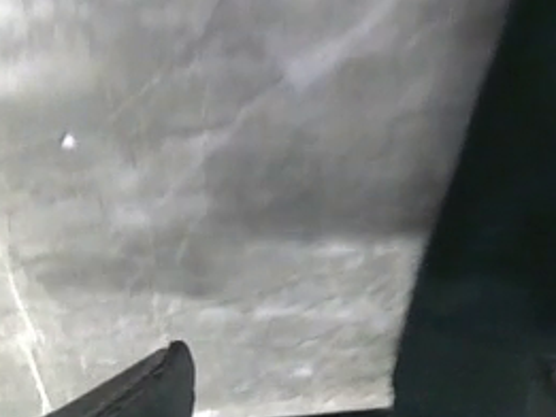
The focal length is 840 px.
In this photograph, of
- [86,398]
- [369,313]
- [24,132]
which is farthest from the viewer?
[369,313]

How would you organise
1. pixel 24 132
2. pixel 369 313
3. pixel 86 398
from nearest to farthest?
1. pixel 86 398
2. pixel 24 132
3. pixel 369 313

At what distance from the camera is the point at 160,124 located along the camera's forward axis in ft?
0.462

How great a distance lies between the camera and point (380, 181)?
0.150m

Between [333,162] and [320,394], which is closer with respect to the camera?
[333,162]

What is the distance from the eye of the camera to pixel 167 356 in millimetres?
140

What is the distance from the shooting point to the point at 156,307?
16.8 centimetres

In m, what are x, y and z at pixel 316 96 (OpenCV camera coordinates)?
(0.007, -0.018, 0.139)

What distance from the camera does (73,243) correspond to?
15.6 cm

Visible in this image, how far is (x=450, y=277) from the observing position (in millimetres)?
165

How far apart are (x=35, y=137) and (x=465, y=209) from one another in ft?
0.249

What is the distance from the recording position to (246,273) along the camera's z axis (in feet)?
0.536

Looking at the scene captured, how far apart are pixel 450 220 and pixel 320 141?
31mm

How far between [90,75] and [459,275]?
0.259 ft

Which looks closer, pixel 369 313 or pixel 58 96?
pixel 58 96

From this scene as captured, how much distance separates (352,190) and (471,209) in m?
0.023

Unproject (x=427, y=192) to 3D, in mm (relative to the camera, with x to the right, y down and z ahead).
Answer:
(28, -3, 153)

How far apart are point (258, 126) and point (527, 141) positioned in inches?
1.85

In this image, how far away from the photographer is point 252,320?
17.2 centimetres

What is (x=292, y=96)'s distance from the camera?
5.45 inches

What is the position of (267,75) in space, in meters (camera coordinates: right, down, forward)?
(-0.001, -0.021, 0.136)

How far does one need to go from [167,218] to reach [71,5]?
4.2 cm

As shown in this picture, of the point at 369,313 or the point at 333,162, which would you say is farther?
the point at 369,313
